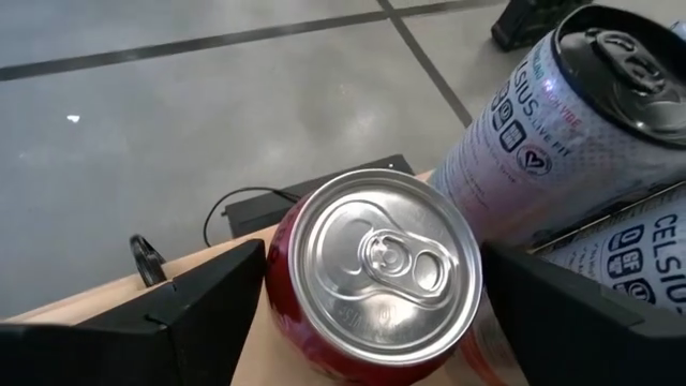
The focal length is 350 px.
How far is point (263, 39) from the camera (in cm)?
169.3
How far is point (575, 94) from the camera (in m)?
0.092
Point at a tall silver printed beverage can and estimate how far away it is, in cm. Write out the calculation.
Position in the image: (568, 150)
Edges: (518, 66), (632, 201)
Size in pixels = sqrt((632 - 518)^2 + (201 - 66)^2) = 177 px
True size: about 5.5 cm
Distance from the camera = focal length * true size / size in pixels = 350 * 5.5 / 177 = 10.9 cm
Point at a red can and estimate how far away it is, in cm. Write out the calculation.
Position in the image: (372, 280)
Edges: (299, 202), (450, 353)
Size in pixels = sqrt((450 - 299)^2 + (353 - 202)^2) = 214 px
True size: about 5.5 cm
Distance from the camera = focal length * true size / size in pixels = 350 * 5.5 / 214 = 9.0 cm
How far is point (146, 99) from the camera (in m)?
1.411
